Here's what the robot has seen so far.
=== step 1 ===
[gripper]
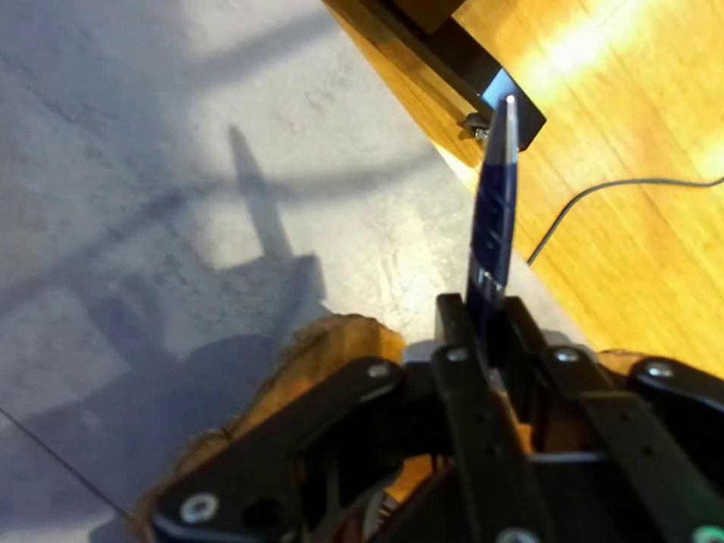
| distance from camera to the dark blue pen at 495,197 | 149 mm |
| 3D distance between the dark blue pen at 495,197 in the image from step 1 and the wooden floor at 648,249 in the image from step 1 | 1284 mm |
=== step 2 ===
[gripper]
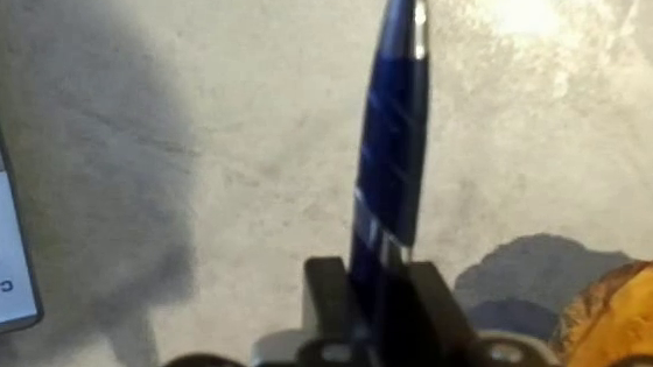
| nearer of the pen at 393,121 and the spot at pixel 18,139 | the pen at 393,121 |
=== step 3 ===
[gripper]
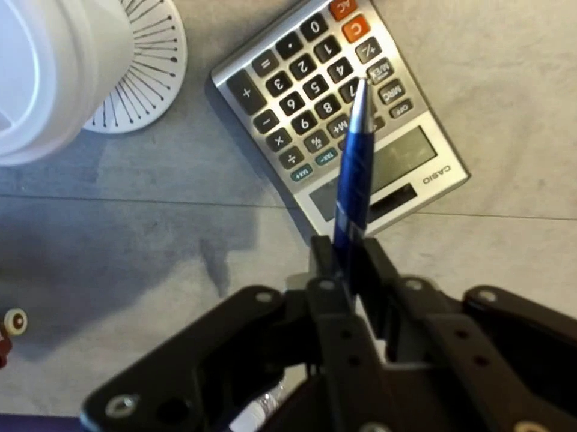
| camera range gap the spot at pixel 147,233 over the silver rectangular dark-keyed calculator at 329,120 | 48 mm |
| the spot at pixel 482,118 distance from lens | 286 mm |
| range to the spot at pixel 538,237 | 324 mm |
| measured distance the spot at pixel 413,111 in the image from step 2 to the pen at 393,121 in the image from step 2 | 4 mm |
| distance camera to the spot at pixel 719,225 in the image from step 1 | 1310 mm |
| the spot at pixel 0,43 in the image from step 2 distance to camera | 274 mm |
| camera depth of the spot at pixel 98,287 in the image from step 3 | 340 mm |
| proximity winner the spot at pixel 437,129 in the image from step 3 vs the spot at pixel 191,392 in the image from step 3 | the spot at pixel 191,392 in the image from step 3 |
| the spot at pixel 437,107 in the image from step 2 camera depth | 300 mm |
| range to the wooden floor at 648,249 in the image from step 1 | 1267 mm |
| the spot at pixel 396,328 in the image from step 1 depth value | 277 mm |
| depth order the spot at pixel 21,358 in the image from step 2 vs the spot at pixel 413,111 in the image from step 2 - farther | the spot at pixel 21,358 in the image from step 2 |
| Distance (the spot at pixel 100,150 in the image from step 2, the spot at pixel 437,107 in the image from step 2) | 115 mm |
